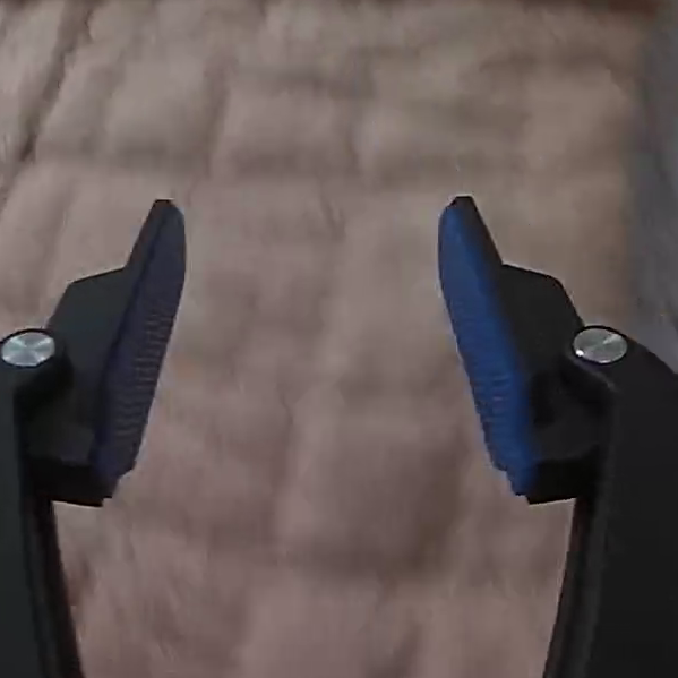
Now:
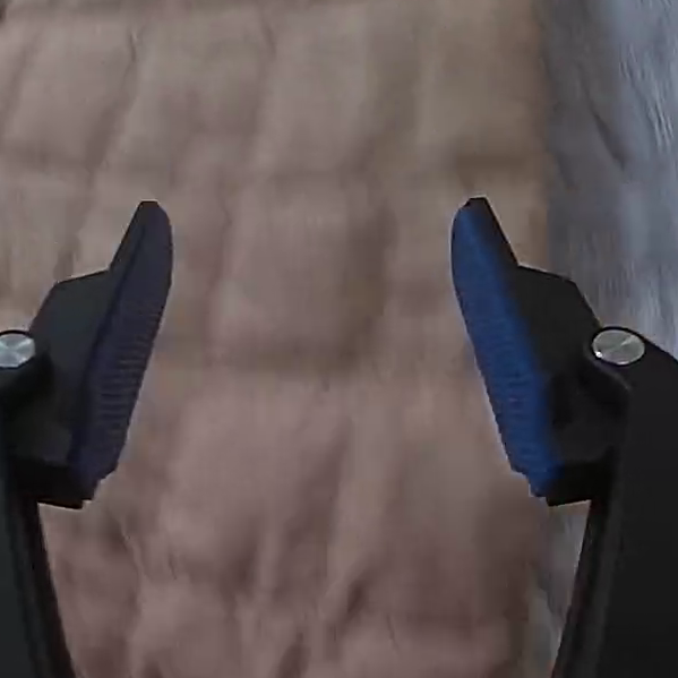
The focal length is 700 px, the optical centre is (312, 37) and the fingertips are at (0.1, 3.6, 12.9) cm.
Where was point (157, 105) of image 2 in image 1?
[208, 285]
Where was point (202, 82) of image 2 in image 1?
[258, 265]
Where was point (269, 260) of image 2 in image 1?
[336, 469]
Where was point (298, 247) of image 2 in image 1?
[366, 457]
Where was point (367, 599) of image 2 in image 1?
out of view
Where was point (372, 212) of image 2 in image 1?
[447, 429]
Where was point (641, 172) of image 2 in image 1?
out of view
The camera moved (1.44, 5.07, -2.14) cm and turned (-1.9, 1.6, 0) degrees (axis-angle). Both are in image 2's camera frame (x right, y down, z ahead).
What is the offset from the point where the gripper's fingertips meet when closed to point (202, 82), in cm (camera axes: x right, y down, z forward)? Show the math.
Same point in image 1: (258, 265)
Lens distortion: small
Corrected for the turn = (258, 265) rotated by (1.9, -1.6, 0) degrees = (239, 240)
Shift in y = 240 - 82 = 158 px
Pixels from centre = 240 - 37 = 203 px
Depth = (focal length × move down - pixels from centre × move ahead) / shift = (700 × 5.07 - 203 × (-2.14)) / 158 = (3549 - (-434.42)) / 158 = 3983.42 / 158 = 25.2 cm
Right of the camera = (x - centre x) × depth / focal length = (202 - 312) × 25.2 / 700 = -4.0 cm
Down from the camera = (y - centre y) × depth / focal length = (82 - 37) × 25.2 / 700 = 1.6 cm
From the fingertips = (right, down, depth) - fingertips = (-4.0, 1.6, 25.2) - (0.1, 3.6, 12.9) = (-4.1, -2.0, 12.3) cm
Between the fingers? no
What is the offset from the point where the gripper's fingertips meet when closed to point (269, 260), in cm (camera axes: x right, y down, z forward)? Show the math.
Same point in image 1: (336, 469)
Lens distortion: too large to triangulate
Depth by eye ≈ 19.9 cm
Right of the camera ≈ -1.3 cm
Down from the camera ≈ 6.6 cm
From the fingertips = (right, down, depth) - fingertips = (-1.3, 6.6, 19.9) - (0.1, 3.6, 12.9) = (-1.4, 3.0, 7.0) cm
Between the fingers? no
